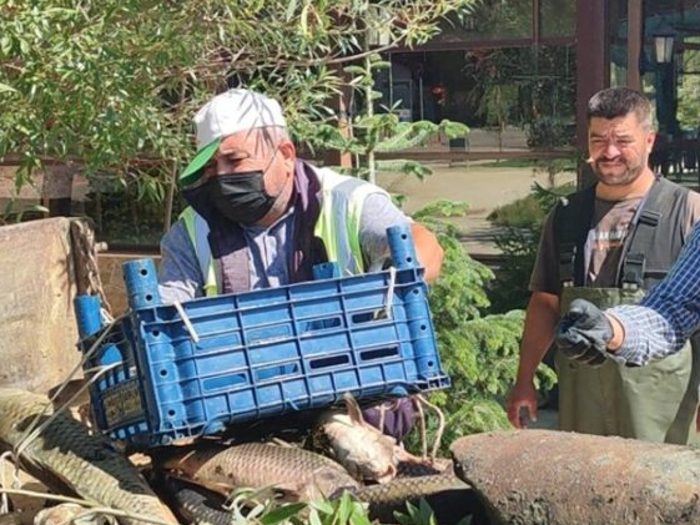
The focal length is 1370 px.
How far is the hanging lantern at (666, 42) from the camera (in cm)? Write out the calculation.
Edges: (666, 21), (662, 63)
True span ~ 34.6 cm
Span in pixels = sqrt((666 - 662)**2 + (63 - 21)**2) = 42 px
Depth = focal length * true span / span in pixels = 1370 * 34.6 / 42 = 1128.6 cm
